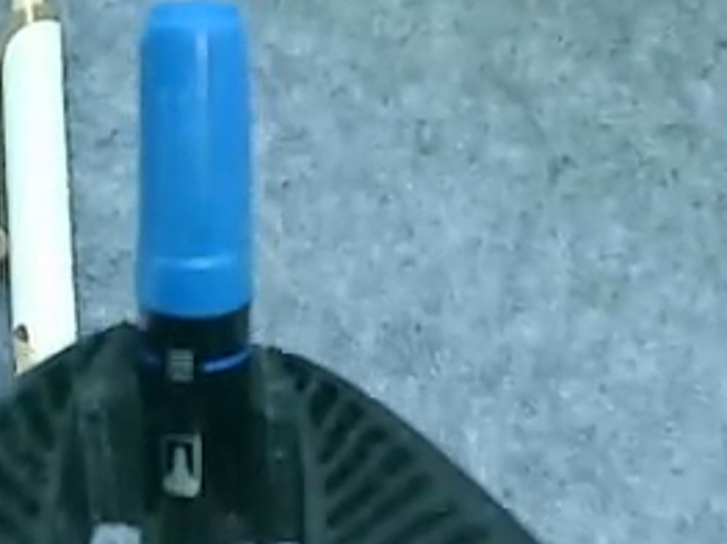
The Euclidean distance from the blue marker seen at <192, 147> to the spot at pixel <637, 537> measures 5.3 inches.
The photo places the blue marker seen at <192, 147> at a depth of 4.4 inches.
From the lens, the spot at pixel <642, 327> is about 8.7 inches away.
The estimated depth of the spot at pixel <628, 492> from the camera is 8.6 inches.
